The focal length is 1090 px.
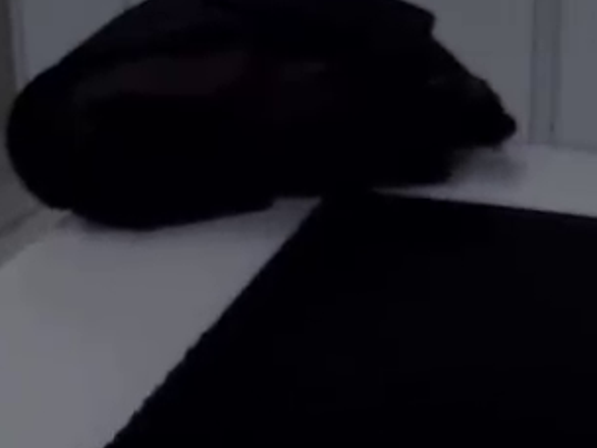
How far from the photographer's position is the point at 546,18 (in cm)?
341.0

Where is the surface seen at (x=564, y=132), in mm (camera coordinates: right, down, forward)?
(889, -317, 3540)

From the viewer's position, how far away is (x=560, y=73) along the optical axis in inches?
136.53

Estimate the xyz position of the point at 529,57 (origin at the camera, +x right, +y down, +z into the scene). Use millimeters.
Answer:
(757, -559, 3480)

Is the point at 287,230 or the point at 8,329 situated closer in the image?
the point at 8,329

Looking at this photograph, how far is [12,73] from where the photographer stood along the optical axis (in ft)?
13.411

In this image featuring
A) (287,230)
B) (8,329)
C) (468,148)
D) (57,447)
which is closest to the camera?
(57,447)

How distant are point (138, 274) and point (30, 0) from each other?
339.9 cm

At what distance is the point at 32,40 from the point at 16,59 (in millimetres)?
113

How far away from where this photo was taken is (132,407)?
59.6 cm

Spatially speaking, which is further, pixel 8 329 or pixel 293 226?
pixel 293 226

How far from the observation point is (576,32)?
11.167 ft

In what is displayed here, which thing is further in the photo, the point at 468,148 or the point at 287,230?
the point at 468,148

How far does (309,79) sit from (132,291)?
251 mm

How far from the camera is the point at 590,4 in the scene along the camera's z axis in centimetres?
335.3

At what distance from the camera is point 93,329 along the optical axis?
695 mm

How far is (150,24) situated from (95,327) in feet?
1.227

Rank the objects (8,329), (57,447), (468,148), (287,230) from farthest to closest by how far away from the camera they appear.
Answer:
(468,148) > (287,230) > (8,329) > (57,447)

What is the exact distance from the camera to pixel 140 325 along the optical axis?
0.698 metres

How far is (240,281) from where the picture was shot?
0.769 metres

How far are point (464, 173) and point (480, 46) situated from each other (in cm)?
259.6

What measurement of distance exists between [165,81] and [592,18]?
9.183 ft

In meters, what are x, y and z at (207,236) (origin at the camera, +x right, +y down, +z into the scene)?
(-0.072, 0.010, 0.858)
